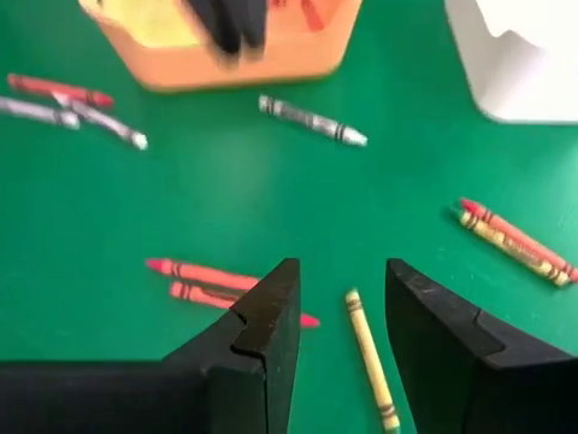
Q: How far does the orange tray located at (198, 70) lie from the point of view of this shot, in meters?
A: 0.308m
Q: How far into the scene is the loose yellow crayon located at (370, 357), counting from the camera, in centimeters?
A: 22.5cm
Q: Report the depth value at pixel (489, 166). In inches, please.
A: 11.6in
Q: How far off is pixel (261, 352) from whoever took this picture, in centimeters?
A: 6.0cm
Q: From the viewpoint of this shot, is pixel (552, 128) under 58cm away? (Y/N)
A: Y
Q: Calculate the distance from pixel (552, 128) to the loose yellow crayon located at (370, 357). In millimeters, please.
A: 250mm
